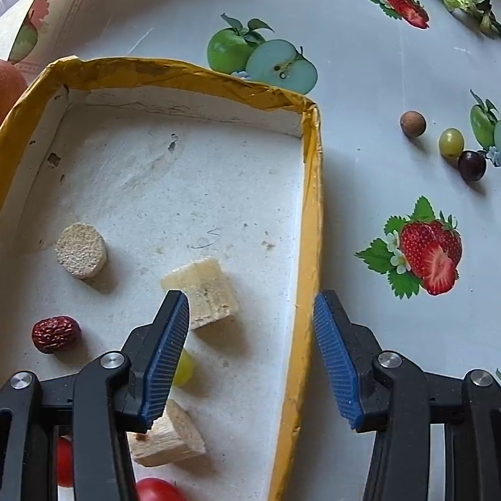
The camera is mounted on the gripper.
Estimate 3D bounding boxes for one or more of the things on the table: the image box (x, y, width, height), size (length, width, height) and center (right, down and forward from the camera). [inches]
1. brown round nut: [31, 315, 50, 39]; [1.2, 0.7, 0.7]; [-4.2, 2.0, 6.1] in

